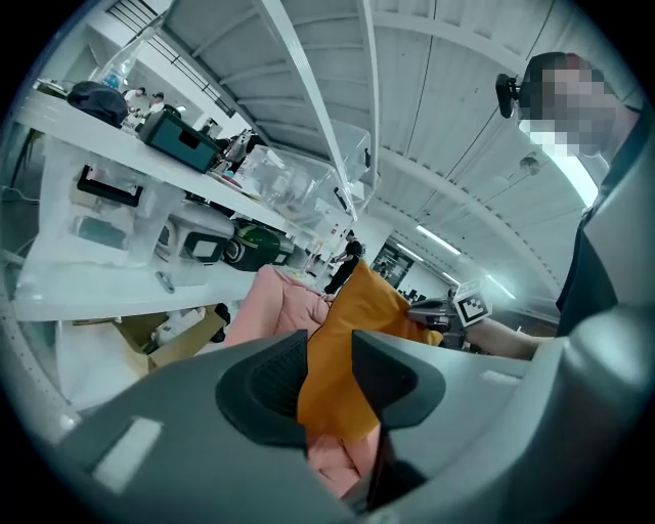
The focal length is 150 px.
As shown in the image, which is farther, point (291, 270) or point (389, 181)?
point (389, 181)

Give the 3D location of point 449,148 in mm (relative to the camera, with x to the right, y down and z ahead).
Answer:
(1518, -1369, 1414)

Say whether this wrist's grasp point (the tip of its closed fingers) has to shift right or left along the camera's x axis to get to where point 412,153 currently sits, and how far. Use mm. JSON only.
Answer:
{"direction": "right", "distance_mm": 1254}

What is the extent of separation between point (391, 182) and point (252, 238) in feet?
10.58

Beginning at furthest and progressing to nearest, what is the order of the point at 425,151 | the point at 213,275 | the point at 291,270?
the point at 425,151, the point at 291,270, the point at 213,275

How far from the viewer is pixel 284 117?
0.58m

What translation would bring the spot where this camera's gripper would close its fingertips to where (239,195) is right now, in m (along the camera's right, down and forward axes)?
(-0.269, -0.230, 0.284)

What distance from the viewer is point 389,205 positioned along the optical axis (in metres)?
4.05

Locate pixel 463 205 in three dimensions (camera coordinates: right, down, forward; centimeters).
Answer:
(207.7, -80.7, 189.7)

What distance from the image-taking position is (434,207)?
2791 millimetres

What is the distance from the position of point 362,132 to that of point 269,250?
0.93m

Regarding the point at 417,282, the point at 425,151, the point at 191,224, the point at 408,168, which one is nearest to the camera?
the point at 191,224

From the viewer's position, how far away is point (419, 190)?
2.66 meters

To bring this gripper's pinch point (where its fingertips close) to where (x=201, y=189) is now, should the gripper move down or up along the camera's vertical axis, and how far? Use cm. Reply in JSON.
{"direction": "up", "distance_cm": 21.2}

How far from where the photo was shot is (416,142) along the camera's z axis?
1.69m

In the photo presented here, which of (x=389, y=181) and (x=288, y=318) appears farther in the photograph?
(x=389, y=181)

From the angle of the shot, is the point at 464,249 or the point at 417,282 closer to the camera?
the point at 464,249

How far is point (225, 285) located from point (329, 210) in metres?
0.63

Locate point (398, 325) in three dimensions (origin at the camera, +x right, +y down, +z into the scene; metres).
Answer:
(0.170, 0.171, 0.343)

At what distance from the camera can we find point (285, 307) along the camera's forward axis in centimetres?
52.4

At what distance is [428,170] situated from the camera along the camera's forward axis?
2.00 m

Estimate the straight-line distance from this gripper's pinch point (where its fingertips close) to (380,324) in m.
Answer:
0.27

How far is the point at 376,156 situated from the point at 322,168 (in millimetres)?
765

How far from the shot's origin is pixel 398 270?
4586 mm

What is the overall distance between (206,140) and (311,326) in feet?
2.08

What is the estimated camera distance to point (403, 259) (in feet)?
14.97

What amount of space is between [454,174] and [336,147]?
2.21 meters
